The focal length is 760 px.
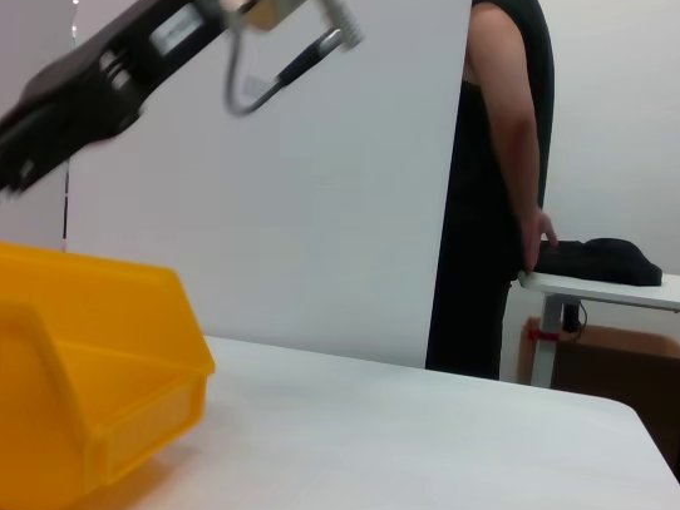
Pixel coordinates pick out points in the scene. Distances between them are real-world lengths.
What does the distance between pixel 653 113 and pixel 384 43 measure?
2.19 m

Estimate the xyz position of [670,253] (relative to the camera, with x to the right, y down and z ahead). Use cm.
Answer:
(116.5, -0.3, 273.4)

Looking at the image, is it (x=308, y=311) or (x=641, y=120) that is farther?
(x=641, y=120)

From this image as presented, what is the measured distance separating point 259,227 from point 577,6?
2219 mm

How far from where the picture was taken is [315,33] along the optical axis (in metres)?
0.78

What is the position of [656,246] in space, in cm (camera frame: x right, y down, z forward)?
(111.8, -3.0, 273.7)

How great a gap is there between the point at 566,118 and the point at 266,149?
2.15m

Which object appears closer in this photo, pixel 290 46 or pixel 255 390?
pixel 255 390

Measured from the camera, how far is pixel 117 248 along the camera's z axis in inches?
33.29

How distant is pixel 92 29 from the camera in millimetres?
819

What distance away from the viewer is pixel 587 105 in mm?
2713

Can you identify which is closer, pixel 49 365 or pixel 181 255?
pixel 49 365

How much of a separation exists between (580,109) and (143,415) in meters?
2.56

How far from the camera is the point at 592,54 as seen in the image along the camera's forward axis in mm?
2688

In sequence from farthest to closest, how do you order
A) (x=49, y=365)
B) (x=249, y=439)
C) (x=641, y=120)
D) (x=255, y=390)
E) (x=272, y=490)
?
(x=641, y=120)
(x=255, y=390)
(x=249, y=439)
(x=272, y=490)
(x=49, y=365)

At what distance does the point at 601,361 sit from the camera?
2422 millimetres

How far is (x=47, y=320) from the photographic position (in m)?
0.52

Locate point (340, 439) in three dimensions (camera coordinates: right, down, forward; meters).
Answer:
(0.000, 0.138, 0.568)

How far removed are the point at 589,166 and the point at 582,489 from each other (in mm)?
2373

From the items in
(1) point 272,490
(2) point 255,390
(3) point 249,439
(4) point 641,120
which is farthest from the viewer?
(4) point 641,120

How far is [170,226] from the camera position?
833 millimetres

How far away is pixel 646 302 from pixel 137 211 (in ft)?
5.00

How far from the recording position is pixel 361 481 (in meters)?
0.50
